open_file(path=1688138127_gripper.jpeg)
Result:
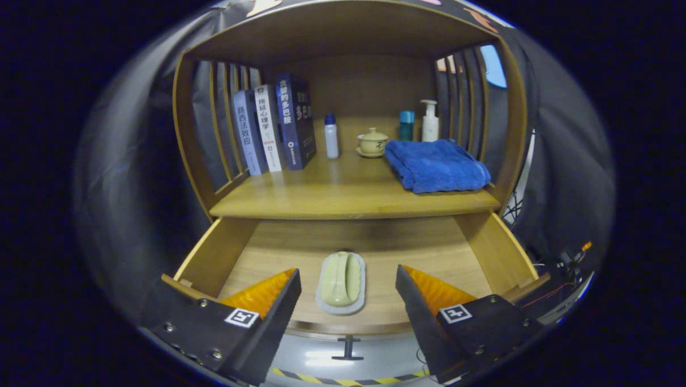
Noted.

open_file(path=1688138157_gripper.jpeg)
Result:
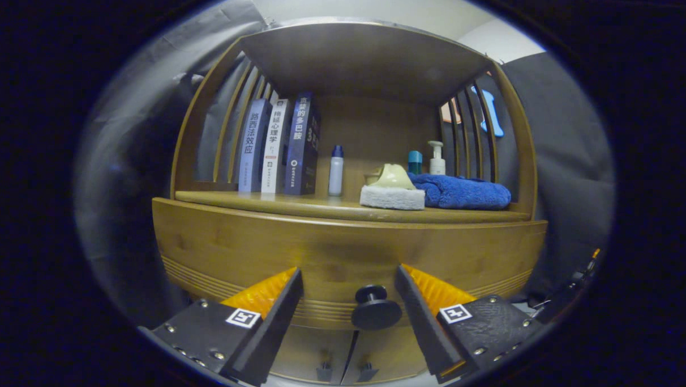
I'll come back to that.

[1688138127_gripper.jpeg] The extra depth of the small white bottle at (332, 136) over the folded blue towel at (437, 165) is 16.6 cm.
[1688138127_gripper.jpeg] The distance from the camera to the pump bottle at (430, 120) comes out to 41.4 cm.
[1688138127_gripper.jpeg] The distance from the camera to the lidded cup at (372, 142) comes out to 43.8 cm.
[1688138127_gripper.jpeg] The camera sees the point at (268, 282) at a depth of 11.1 cm.
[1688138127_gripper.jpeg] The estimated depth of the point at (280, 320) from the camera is 8.0 cm.
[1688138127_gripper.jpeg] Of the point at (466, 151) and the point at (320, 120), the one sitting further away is the point at (320, 120).
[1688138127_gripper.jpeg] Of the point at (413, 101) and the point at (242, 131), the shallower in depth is the point at (242, 131).
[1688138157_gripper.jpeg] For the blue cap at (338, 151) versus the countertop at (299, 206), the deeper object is the blue cap.
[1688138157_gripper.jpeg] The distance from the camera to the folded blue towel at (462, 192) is 21.8 cm.
